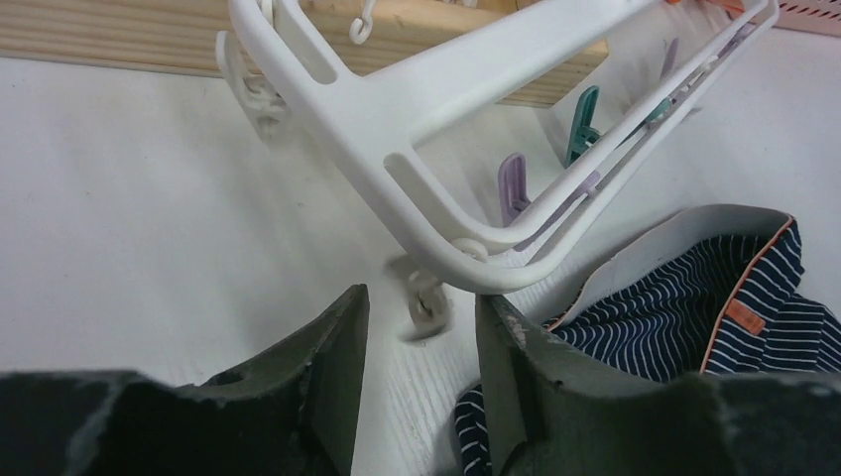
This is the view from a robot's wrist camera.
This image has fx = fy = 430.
Once the photo is flipped left to right, which side of the frame holds the striped cloth at [666, 329], right or left?
Options: left | right
left
Which way should a virtual pan shift the view, right or left, so that the striped cloth at [666, 329] drifts toward the edge?
Options: left | right
left
